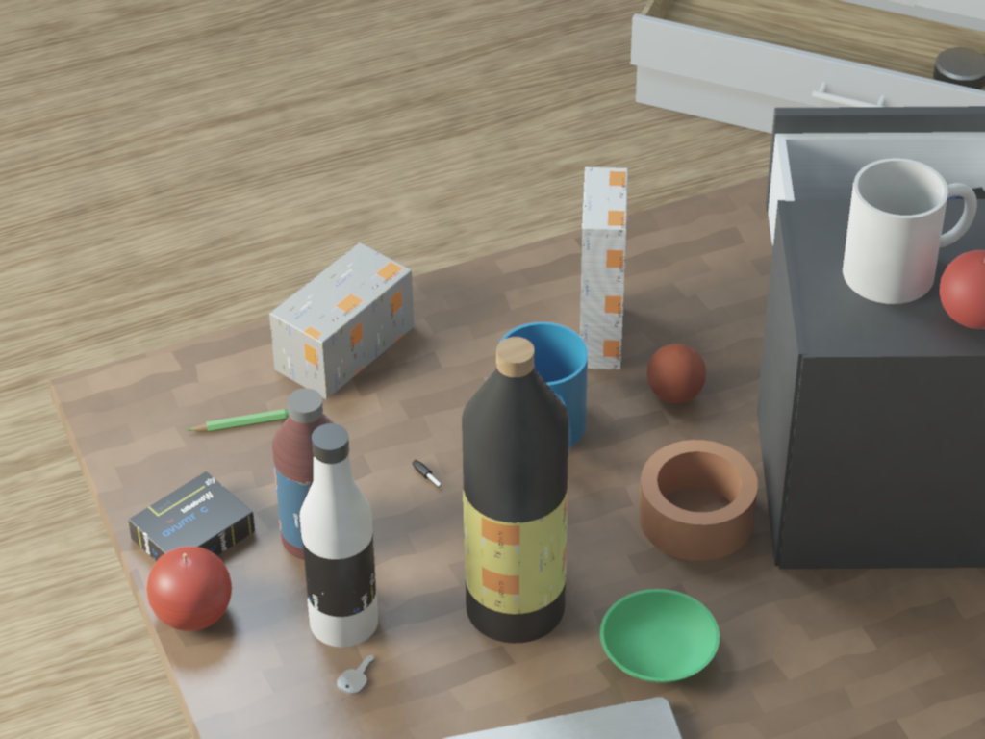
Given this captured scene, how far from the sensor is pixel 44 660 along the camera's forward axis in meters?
3.154

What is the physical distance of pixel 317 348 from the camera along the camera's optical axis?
7.528 ft

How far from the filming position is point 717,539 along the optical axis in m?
2.168

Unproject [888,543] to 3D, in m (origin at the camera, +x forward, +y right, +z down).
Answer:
(2.153, 0.351, 0.154)

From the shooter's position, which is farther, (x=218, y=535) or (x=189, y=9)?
(x=189, y=9)

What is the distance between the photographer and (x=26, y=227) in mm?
3777

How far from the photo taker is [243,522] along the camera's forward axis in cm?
219.4

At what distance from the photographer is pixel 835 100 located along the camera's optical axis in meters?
3.740

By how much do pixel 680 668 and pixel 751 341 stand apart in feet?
1.396

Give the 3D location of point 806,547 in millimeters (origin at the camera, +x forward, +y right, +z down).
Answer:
(2158, 279, 159)

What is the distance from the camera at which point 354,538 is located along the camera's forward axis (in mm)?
2025

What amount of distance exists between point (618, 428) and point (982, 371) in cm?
41.7

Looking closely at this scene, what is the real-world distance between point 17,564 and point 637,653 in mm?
1400

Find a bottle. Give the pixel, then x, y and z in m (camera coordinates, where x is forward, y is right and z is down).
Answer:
(515, 500), at (1.991, 0.019, 0.108)

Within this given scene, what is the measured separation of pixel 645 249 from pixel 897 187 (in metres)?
0.481

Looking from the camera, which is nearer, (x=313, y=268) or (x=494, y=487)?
(x=494, y=487)

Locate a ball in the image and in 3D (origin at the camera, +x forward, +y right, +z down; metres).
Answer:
(676, 373), at (2.291, 0.174, 0.004)

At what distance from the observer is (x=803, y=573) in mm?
2173

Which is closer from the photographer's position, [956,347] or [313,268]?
[956,347]
